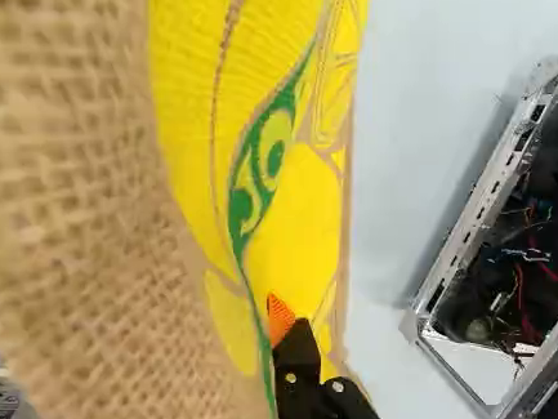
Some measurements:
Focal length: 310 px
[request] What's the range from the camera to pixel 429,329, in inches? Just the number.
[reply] 24.3
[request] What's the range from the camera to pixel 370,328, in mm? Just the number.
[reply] 709
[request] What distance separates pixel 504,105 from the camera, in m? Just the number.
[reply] 0.633
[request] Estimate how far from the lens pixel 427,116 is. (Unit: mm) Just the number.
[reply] 614
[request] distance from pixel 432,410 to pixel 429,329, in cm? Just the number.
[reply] 40.0
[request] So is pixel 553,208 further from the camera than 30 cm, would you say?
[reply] Yes
